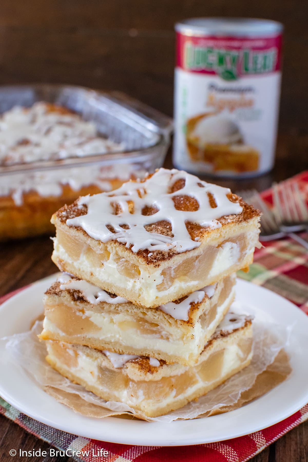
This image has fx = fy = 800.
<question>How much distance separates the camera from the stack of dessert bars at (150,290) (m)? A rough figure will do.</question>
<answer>0.30 m</answer>
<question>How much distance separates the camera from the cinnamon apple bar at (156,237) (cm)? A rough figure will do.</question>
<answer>31 cm</answer>
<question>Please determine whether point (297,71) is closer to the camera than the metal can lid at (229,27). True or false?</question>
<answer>false</answer>
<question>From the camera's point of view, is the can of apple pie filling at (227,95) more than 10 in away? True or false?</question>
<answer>true</answer>
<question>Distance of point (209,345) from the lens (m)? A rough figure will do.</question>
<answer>0.33 m</answer>
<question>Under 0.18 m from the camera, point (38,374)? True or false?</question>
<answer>false</answer>
